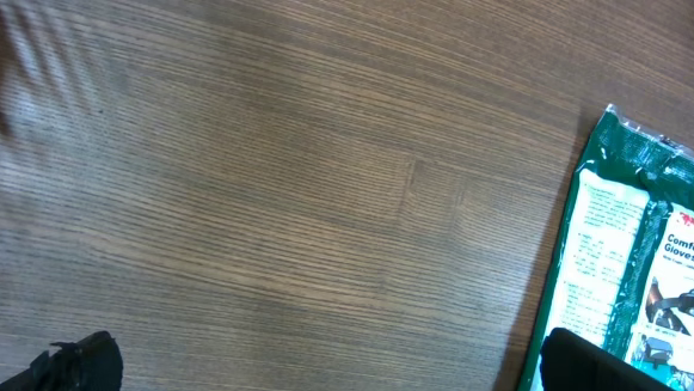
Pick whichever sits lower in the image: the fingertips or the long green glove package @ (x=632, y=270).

The fingertips.

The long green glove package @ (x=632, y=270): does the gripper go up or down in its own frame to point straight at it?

Down.

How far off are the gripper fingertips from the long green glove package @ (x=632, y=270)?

Approximately 26.2 centimeters.

